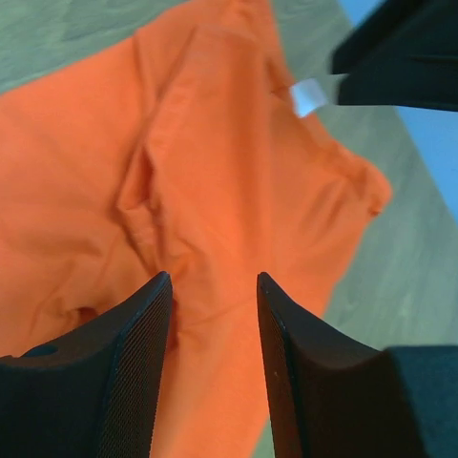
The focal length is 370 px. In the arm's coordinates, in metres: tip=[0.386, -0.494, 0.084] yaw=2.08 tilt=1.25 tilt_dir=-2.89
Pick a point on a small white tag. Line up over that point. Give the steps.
Small white tag: at (308, 95)
Where the gripper would land: (149, 289)
Gap right in the picture ≈ 0.124 m
Gap up in the picture ≈ 0.163 m
Picture right, in the arm's axes = (cos(yaw), sin(yaw)) = (cos(2.08), sin(2.08)) = (-0.487, 0.873)
Picture up, in the arm's axes = (-sin(yaw), cos(yaw)) = (-0.873, -0.487)
Move = gap right · picture right + gap up · picture up = 0.124 · (-0.487, 0.873) + 0.163 · (-0.873, -0.487) = (-0.203, 0.029) m
Target = tip + move = (0.386, -0.494) + (-0.203, 0.029) = (0.183, -0.465) m
Length of the move = √((-0.203)² + 0.029²) = 0.205 m
Lined up to begin with (within 0.02 m)? 0.205 ≥ 0.02, so no
